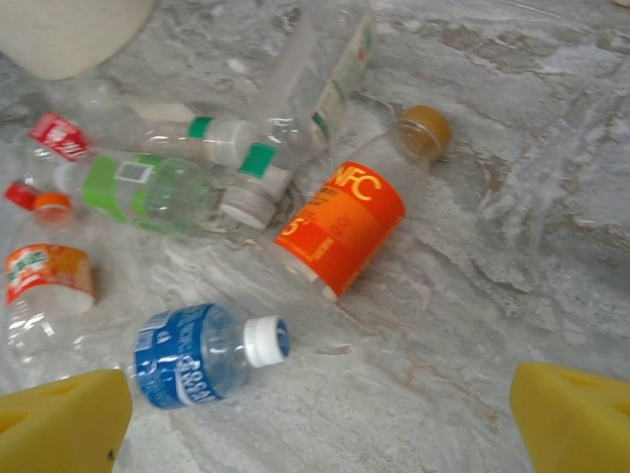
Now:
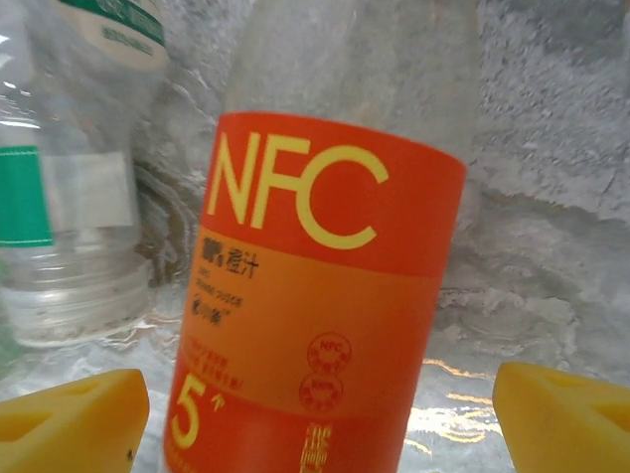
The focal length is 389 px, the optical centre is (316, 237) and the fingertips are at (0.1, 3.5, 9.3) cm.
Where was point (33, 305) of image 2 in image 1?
[239, 194]
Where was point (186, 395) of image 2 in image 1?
[294, 222]
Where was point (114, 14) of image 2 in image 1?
[321, 128]
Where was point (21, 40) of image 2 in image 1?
[294, 121]
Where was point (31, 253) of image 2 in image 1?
[250, 178]
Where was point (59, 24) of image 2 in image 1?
[305, 122]
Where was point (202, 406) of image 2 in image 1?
[299, 224]
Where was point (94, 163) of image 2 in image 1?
[279, 171]
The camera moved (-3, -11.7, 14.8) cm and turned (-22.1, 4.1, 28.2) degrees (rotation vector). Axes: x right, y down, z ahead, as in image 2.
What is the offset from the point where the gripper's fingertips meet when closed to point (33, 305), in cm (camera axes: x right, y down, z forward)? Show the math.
In image 1: (239, 194)
Lens distortion: small
With the camera's turn undone = (239, 194) rotated by (22.1, -4.1, -28.2) degrees = (149, 88)
Parallax in y = 88 - 305 = -217 px
Pixels from centre = 88 - 237 = -149 px
Depth = (focal length * move down - pixels from centre * move ahead) / parallax = (389 * (-11.7) - (-149) * 14.8) / (-217) = (-4551.3 - (-2205.2)) / (-217) = -2346.1 / (-217) = 10.8 cm
Right of the camera = (x - centre x) * depth / focal length = (33 - 316) * 10.8 / 389 = -7.9 cm
Down from the camera = (y - centre y) * depth / focal length = (305 - 237) * 10.8 / 389 = 1.9 cm
From the fingertips = (right, down, depth) - fingertips = (-7.9, 1.9, 10.8) - (0.1, 3.5, 9.3) = (-8.0, -1.6, 1.5) cm
Between the fingers? no
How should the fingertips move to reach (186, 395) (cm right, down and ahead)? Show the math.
In image 1: (294, 222)
Lens distortion: small
With the camera's turn undone = (294, 222) rotated by (22.1, -4.1, -28.2) degrees = (220, 89)
Parallax in y = 89 - 395 = -306 px
Pixels from centre = 89 - 237 = -148 px
Depth = (focal length * move down - pixels from centre * move ahead) / parallax = (389 * (-11.7) - (-148) * 14.8) / (-306) = (-4551.3 - (-2190.4)) / (-306) = -2360.9 / (-306) = 7.7 cm
Right of the camera = (x - centre x) * depth / focal length = (186 - 316) * 7.7 / 389 = -2.6 cm
Down from the camera = (y - centre y) * depth / focal length = (395 - 237) * 7.7 / 389 = 3.1 cm
From the fingertips = (right, down, depth) - fingertips = (-2.6, 3.1, 7.7) - (0.1, 3.5, 9.3) = (-2.7, -0.4, -1.6) cm
Between the fingers? maybe
